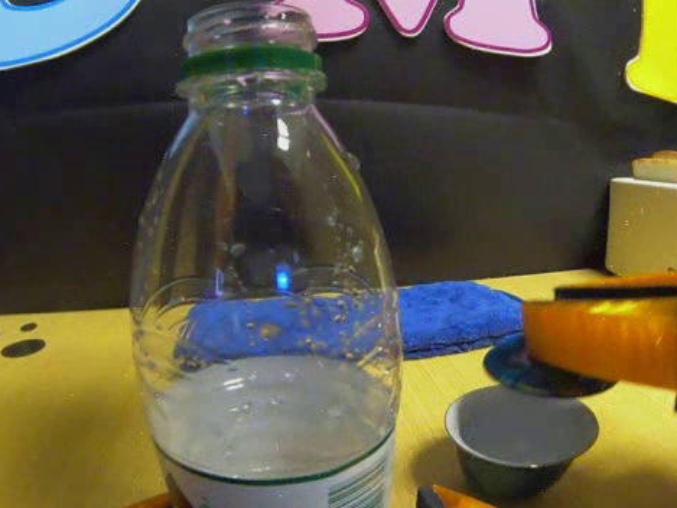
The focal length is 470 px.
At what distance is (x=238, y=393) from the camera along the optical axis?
0.313ft

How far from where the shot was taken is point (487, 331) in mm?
455

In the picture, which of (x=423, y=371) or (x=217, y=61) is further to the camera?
(x=423, y=371)

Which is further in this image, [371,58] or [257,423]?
[371,58]

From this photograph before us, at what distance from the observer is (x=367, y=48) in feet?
1.494

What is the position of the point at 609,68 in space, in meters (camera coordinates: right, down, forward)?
(0.382, -0.296, 0.513)

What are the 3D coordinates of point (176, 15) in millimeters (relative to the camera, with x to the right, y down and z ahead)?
(-157, -283, 396)

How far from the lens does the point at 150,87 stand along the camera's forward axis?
41.8cm

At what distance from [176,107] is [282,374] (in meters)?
0.421

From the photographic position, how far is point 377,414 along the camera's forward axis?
106 millimetres

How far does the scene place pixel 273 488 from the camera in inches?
3.68

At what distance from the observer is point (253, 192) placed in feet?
0.320

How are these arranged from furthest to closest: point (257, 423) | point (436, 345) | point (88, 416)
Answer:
point (436, 345), point (88, 416), point (257, 423)

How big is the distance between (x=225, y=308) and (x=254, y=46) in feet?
0.227

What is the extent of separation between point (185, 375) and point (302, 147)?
65mm

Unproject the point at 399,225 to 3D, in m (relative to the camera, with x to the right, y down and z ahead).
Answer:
(0.072, -0.038, 0.541)

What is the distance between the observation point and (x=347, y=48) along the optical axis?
0.451 meters

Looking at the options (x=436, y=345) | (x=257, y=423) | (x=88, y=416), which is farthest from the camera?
(x=436, y=345)

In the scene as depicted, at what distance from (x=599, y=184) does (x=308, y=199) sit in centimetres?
61.2

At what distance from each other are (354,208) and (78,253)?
47.5 centimetres

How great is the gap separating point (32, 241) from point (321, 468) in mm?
508

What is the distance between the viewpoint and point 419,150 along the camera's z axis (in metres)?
0.510
